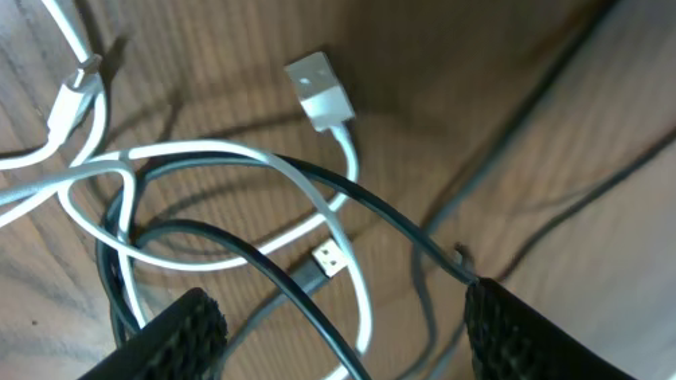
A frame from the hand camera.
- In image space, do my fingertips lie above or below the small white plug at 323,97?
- below
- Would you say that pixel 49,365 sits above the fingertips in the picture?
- no
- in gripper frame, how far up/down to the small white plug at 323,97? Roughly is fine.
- up: 1 inch
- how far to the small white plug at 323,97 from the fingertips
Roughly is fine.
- 3 inches
